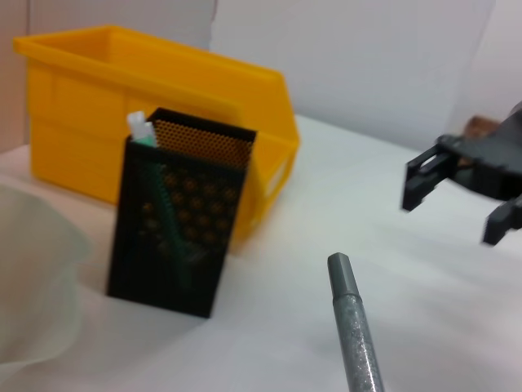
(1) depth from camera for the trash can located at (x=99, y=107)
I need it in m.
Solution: 0.387 metres or so.
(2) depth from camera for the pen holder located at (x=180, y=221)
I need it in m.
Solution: 0.300 metres or so.
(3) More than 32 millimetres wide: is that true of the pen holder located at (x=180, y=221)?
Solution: Yes
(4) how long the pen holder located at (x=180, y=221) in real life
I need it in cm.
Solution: It measures roughly 13.0 centimetres.
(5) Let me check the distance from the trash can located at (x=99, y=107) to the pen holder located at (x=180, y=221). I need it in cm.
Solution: approx 14.3 centimetres
